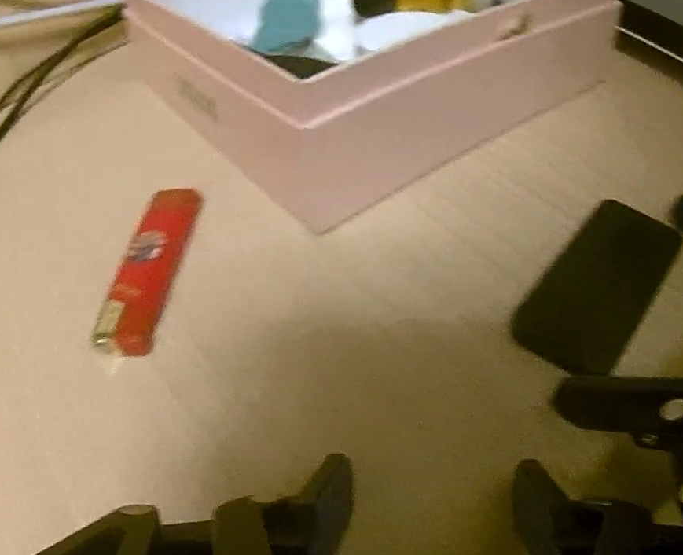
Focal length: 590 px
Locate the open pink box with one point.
<432, 127>
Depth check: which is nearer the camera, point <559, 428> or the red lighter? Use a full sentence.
Between point <559, 428> and the red lighter, the one that comes first in depth is point <559, 428>.
